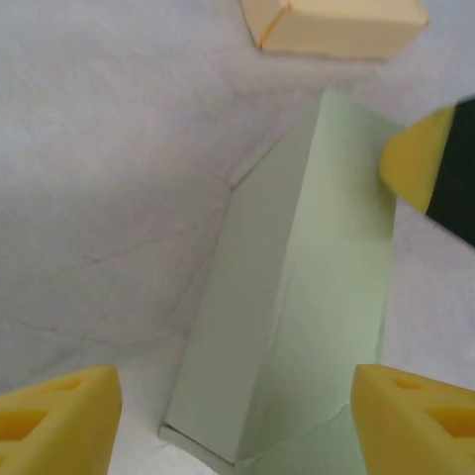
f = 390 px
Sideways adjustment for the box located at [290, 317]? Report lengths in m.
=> Right 0.018 m.
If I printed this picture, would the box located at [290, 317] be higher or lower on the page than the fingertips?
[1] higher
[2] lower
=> [1]
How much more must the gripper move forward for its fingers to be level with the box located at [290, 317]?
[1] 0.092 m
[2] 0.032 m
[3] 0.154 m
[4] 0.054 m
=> [2]
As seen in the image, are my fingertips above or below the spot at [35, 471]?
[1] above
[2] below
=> [1]
